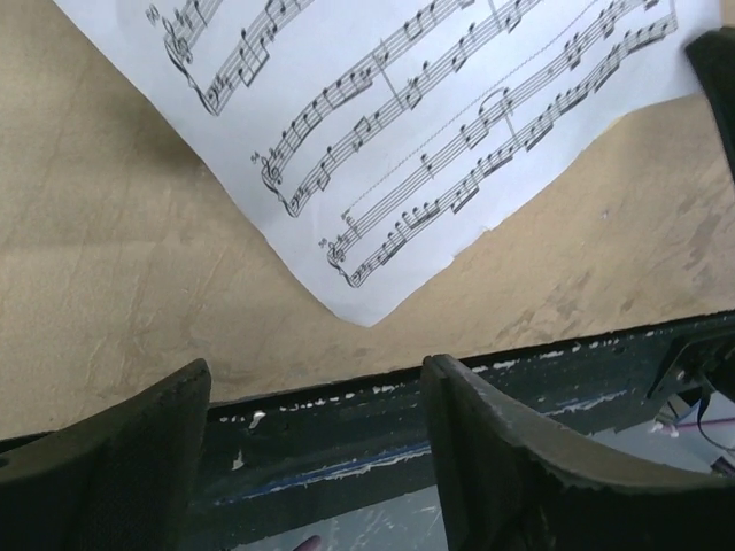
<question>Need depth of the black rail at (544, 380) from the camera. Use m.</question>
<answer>0.363 m</answer>
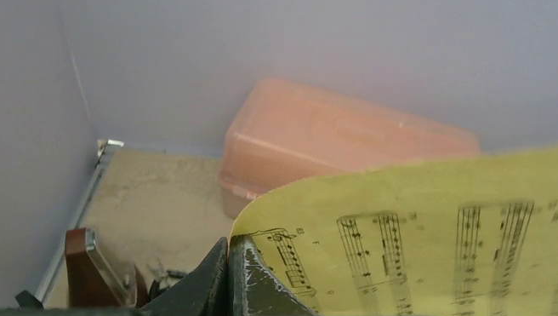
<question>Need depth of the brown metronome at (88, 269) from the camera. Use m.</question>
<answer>0.418 m</answer>
